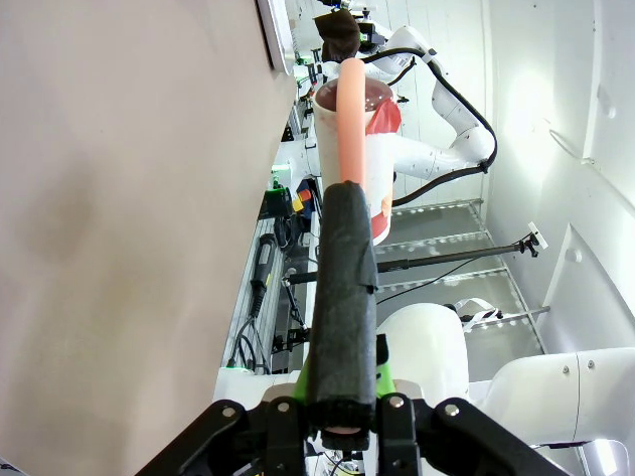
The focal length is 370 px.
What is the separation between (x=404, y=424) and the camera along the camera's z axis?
0.087 metres

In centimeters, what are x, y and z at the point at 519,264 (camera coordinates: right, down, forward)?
(210.2, 26.6, 339.2)

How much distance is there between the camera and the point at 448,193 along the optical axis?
14.690 feet

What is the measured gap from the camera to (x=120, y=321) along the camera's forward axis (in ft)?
0.626

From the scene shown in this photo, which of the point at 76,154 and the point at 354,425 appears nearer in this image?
the point at 354,425

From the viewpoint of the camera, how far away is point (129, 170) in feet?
0.724

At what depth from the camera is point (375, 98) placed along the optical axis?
0.157 meters

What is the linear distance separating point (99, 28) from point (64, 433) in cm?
23.9

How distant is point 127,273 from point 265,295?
74.1 cm

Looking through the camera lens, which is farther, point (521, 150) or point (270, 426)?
point (521, 150)

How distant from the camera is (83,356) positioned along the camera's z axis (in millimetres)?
153

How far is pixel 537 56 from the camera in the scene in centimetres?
235.7

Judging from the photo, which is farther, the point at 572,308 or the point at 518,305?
the point at 518,305

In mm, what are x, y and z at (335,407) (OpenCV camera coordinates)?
(5, 44, 88)

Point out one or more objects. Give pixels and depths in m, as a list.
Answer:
- lint roller [359,147]: 0.150 m

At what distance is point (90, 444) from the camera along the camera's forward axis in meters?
0.139

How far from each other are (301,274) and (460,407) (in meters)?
0.734

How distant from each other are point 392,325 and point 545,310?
3218mm
